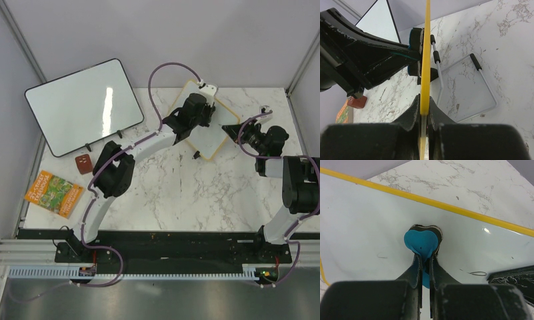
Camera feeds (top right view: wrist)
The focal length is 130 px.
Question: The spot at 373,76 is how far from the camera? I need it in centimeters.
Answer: 17.8 cm

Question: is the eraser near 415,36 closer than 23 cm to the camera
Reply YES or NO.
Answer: YES

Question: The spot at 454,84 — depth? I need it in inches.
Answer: 12.5 in

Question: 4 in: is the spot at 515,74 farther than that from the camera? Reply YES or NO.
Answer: YES

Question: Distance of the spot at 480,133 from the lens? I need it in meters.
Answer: 0.033 m

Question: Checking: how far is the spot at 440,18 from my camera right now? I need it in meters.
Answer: 0.522 m

